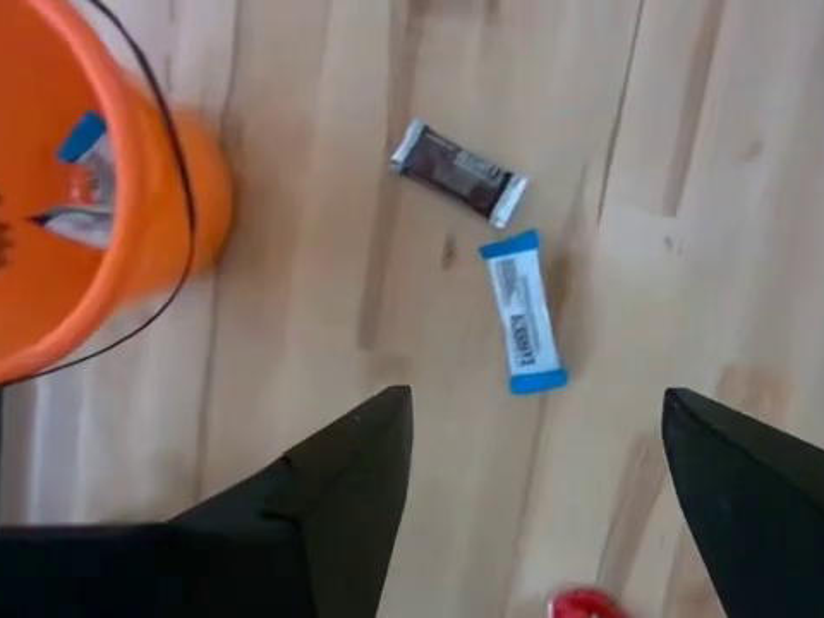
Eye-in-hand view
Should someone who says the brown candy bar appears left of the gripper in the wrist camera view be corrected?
no
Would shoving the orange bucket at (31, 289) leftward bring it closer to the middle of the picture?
no
